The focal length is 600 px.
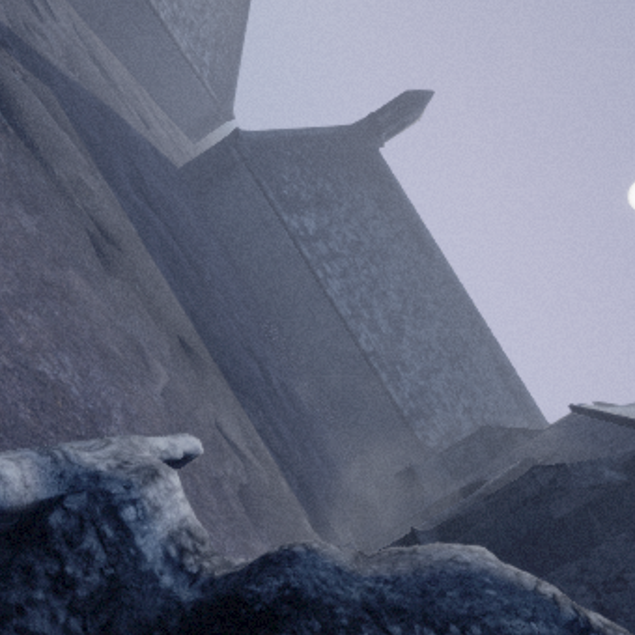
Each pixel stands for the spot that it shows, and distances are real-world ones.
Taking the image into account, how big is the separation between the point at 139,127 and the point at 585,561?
74.7 ft

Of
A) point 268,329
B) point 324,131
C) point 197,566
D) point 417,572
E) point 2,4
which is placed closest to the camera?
point 417,572

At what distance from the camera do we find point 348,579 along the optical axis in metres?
3.27

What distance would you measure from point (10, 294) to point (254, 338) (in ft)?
44.7

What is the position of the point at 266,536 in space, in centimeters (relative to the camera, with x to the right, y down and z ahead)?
(-95, 411, 1072)

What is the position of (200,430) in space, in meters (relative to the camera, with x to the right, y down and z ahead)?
(-2.17, 2.15, 11.01)

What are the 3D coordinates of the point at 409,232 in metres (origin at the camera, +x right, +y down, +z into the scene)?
(4.98, -4.35, 32.68)

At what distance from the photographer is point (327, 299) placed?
90.0 feet

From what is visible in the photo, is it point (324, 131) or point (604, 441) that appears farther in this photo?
point (324, 131)

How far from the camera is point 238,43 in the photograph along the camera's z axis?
4232 centimetres

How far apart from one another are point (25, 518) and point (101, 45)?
30340mm

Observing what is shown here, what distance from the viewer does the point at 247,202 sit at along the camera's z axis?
28413 mm

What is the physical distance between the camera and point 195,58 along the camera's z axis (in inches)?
1426

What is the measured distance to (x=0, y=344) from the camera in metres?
6.93

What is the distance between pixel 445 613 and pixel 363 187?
30.2m

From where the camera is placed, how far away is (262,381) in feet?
59.9

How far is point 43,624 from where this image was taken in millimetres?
3408

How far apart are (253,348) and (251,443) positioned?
22.6 ft

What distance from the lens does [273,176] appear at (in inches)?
1138

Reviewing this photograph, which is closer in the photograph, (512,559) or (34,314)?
(34,314)

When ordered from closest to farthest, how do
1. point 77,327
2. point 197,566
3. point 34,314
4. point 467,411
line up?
1. point 197,566
2. point 34,314
3. point 77,327
4. point 467,411

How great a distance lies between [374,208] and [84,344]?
2457 cm
